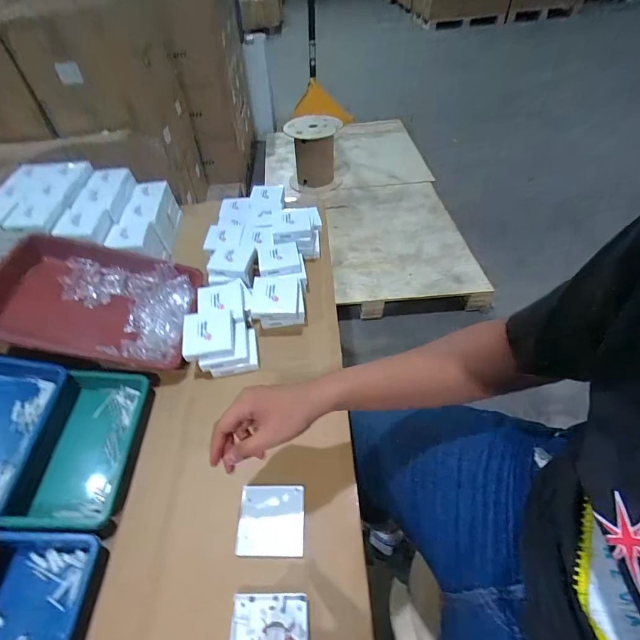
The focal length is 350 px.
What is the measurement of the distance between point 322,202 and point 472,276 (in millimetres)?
1045

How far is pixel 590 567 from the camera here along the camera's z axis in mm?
283

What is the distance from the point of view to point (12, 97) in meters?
1.162

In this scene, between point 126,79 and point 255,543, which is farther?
point 126,79

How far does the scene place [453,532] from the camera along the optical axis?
1.388 feet

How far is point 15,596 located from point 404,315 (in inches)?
63.08

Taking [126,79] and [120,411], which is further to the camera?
[126,79]

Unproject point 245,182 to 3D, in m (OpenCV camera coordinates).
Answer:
(-0.490, -0.886, 2.309)

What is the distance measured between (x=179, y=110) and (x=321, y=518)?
200.9cm

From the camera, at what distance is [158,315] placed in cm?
68.1

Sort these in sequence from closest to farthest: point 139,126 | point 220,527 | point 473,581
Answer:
point 473,581, point 220,527, point 139,126

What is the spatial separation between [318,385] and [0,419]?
1.643 ft

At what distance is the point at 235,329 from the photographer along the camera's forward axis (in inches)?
25.32

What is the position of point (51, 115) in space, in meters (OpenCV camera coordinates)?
(-0.937, -0.709, 1.214)

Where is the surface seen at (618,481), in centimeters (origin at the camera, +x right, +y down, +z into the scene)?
(21.2, 11.6, 25.9)

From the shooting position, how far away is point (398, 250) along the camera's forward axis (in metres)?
1.915

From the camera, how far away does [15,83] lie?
3.695 feet

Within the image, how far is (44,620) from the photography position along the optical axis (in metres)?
0.389

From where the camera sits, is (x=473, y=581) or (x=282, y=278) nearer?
(x=473, y=581)

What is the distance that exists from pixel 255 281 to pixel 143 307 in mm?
226

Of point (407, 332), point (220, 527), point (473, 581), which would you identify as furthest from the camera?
point (407, 332)

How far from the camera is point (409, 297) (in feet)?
5.406

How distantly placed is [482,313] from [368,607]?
1629 millimetres
